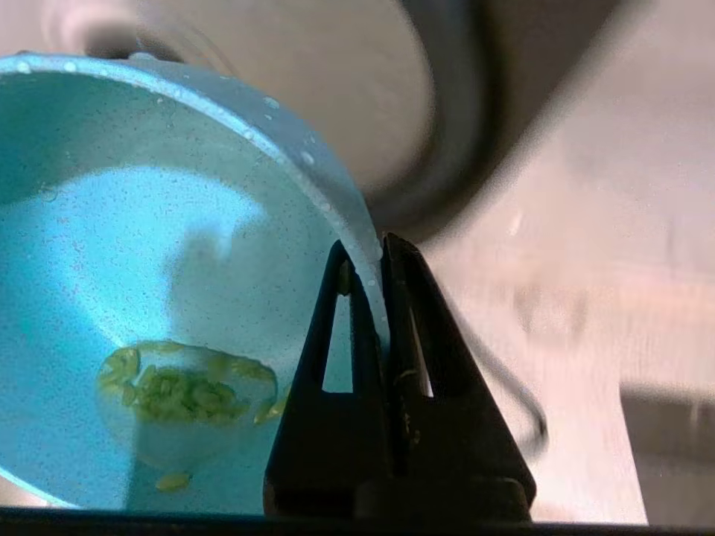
- Work out how far the point at (42, 448) is from the camera's viewpoint.
[A] 5.9 inches
[B] 12.8 inches
- A
- Along the viewing direction, how far away is the point at (48, 482)?
[A] 2.8 inches
[B] 5.7 inches
- B
- Can you tell how far the teal bowl at pixel (36, 261) is from the camera?
[A] 6.1 inches
[B] 10.2 inches
- A
- What's the z-distance of the point at (133, 351) from the camera?
[A] 4.0 inches
[B] 6.9 inches
- B
- Camera distance of the point at (275, 329)?
[A] 12.4 inches
[B] 22.9 inches
[C] 42.5 inches
[D] 6.7 inches
- D
- Report the depth value at the point at (160, 132).
[A] 10.4 inches
[B] 5.3 inches
- B
- How far away does the point at (31, 311) sit from the point where this was shot?
[A] 4.2 inches
[B] 6.2 inches
- B
- How far away from the viewer does the point at (13, 128) sit?
[A] 33.0 inches
[B] 17.3 inches
[C] 9.0 inches
[D] 4.7 inches
- D
